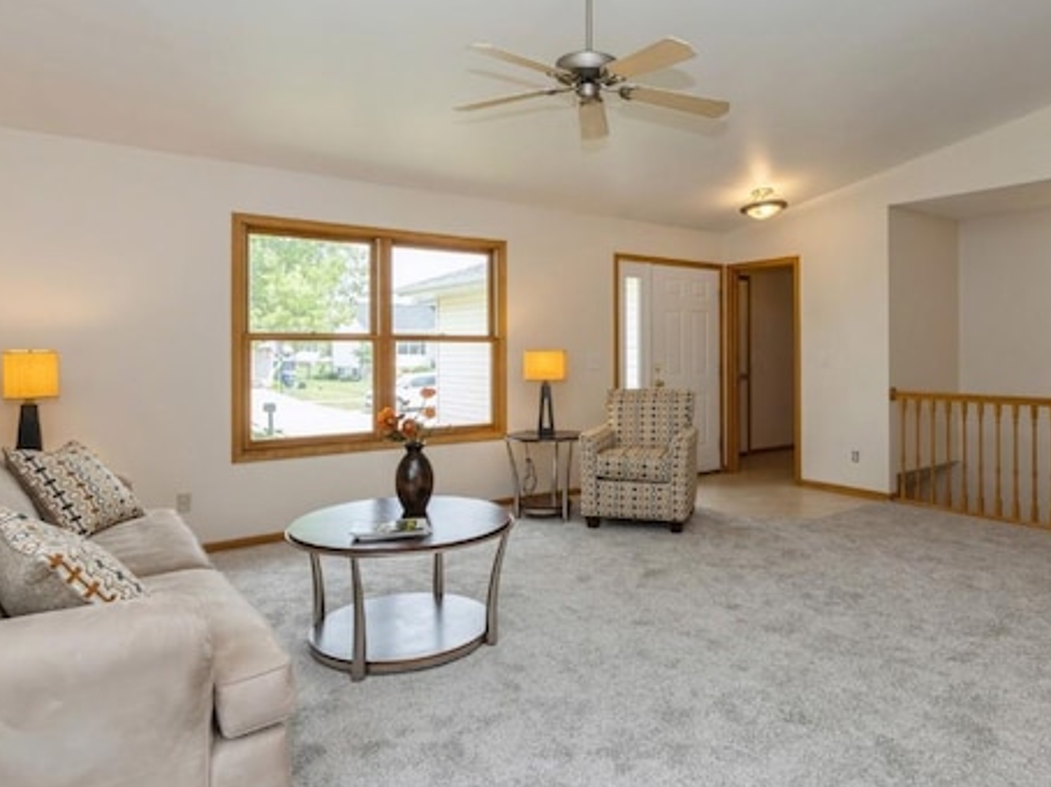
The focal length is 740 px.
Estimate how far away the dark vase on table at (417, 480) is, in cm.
313.3
